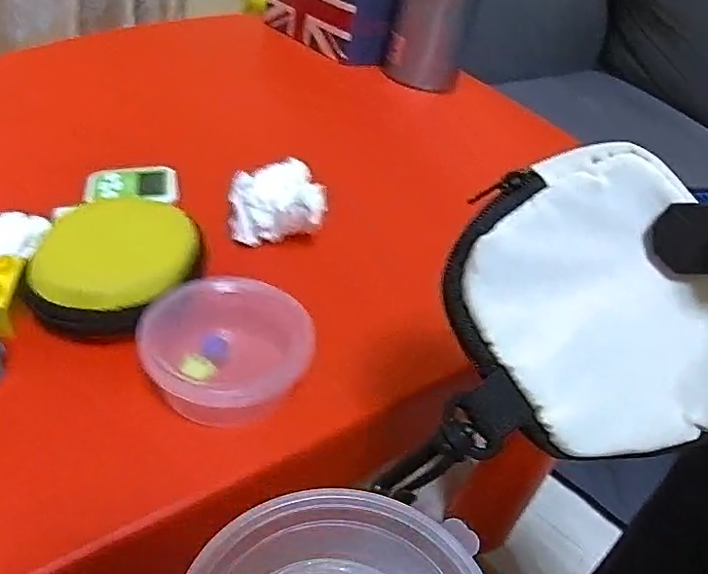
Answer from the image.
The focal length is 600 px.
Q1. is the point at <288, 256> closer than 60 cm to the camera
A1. Yes.

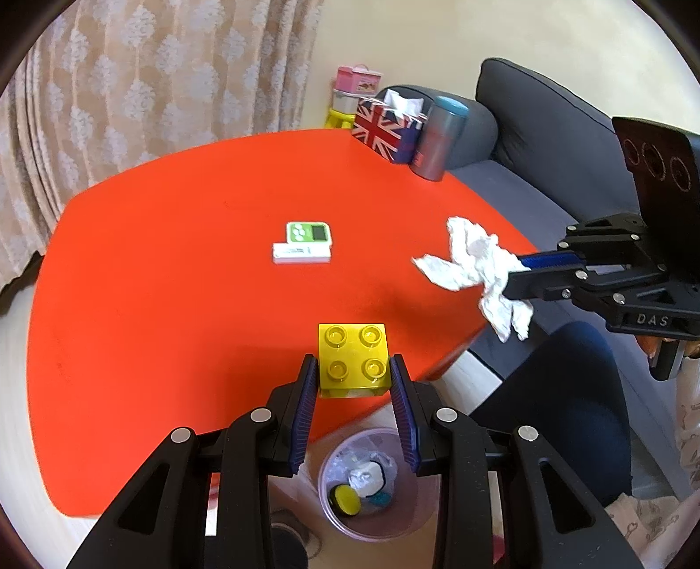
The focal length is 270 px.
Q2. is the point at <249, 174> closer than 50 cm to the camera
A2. Yes.

